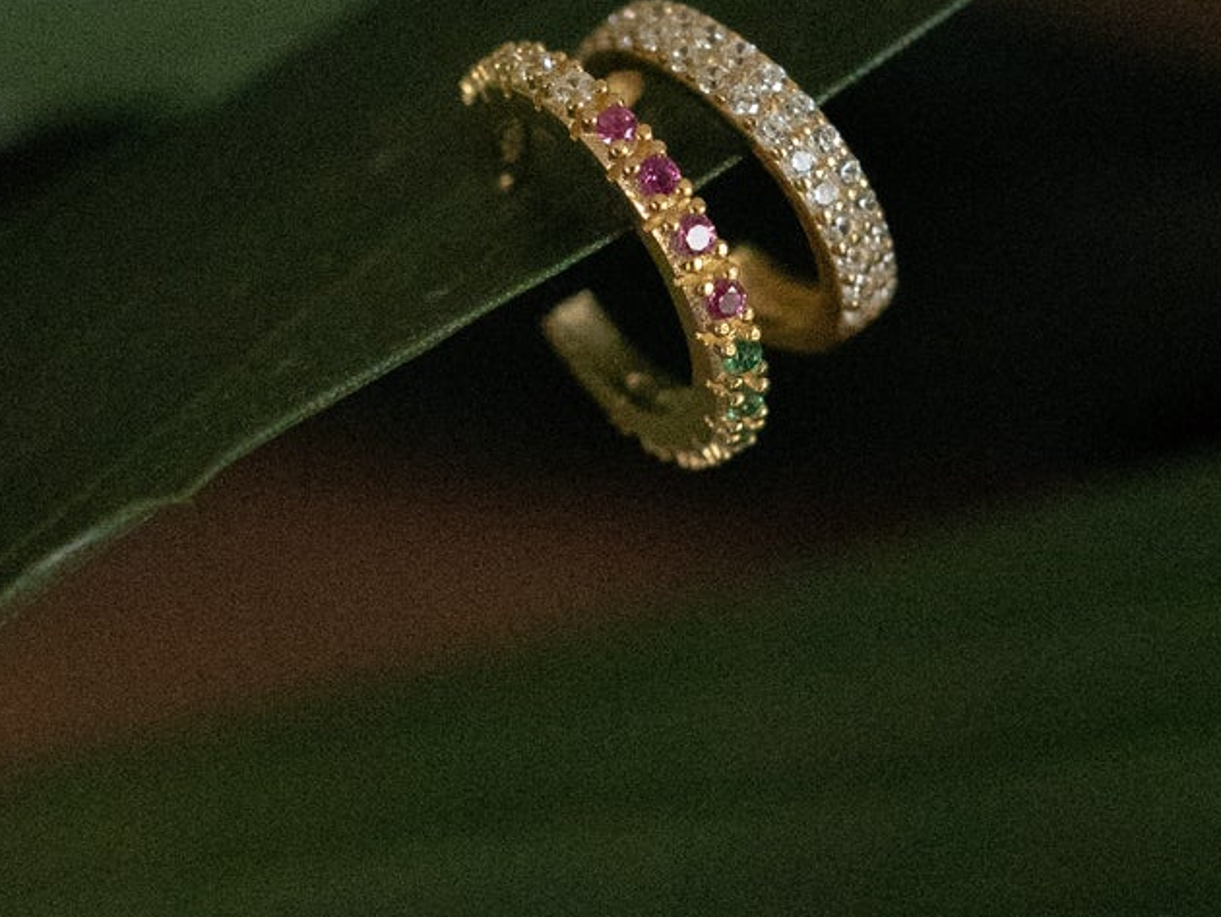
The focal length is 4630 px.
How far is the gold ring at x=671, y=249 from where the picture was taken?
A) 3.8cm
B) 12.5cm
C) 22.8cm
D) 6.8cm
B) 12.5cm
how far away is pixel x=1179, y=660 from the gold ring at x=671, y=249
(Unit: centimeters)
1.9cm
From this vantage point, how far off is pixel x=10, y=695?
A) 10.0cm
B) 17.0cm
B) 17.0cm
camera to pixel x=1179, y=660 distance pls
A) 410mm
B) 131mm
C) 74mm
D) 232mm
B) 131mm
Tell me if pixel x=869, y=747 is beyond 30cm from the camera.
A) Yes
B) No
B) No
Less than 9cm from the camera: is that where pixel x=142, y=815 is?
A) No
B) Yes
A) No
